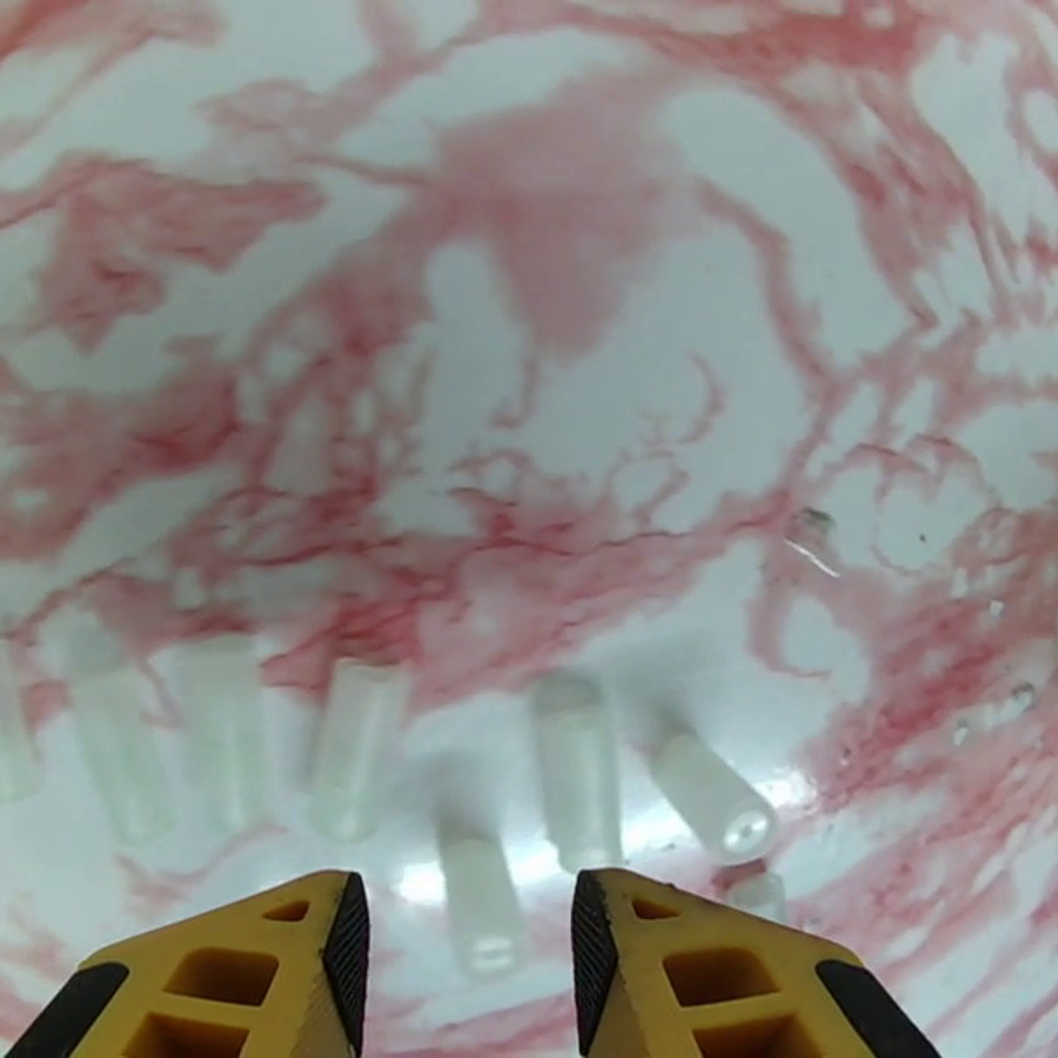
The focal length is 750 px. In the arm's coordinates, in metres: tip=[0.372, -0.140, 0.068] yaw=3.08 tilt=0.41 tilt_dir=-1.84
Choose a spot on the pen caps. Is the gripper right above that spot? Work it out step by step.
Pen caps: at (357, 749)
Going straight down, the gripper lands at: (452, 744)
Error right in the image ≈ -0.020 m
Error up in the image ≈ -0.001 m
Image right, in the arm's axes = (cos(yaw), sin(yaw)) = (cos(3.08), sin(3.08)) = (-0.998, 0.062)
Image up, in the arm's axes = (-sin(yaw), cos(yaw)) = (-0.062, -0.998)
Move = error right · image right + error up · image up = -0.020 · (-0.998, 0.062) + (-0.001) · (-0.062, -0.998) = (0.020, 0.000) m
New position = tip + move = (0.372, -0.140) + (0.020, 0.000) = (0.392, -0.140) m
Length of the move = √(0.020² + 0.000²) = 0.02000 m
Lined up (within 0.02 m)? 0.02000 ≥ 0.02, so no
